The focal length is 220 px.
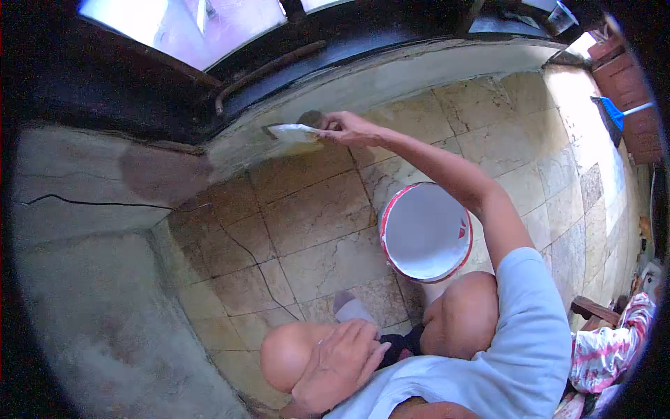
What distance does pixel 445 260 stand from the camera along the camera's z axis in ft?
1.36

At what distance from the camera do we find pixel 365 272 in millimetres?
565

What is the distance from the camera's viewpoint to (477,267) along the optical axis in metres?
0.36

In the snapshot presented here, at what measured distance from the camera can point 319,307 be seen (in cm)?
57.8

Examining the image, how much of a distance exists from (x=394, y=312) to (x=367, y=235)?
0.785 feet

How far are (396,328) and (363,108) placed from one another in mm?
614

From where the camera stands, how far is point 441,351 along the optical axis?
0.20 metres

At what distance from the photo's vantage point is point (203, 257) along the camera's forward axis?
1.968 ft

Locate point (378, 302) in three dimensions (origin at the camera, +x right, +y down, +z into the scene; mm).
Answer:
(105, 259, 557)

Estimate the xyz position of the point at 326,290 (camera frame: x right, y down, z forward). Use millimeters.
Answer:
(-40, 225, 576)

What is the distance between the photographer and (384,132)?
0.34 metres

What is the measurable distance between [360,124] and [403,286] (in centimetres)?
43.6

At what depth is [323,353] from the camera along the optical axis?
213 millimetres

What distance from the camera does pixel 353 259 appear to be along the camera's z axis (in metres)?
0.57

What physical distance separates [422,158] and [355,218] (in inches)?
11.07

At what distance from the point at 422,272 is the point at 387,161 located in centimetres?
30.0

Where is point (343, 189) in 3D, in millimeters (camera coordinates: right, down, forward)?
(5, -55, 558)
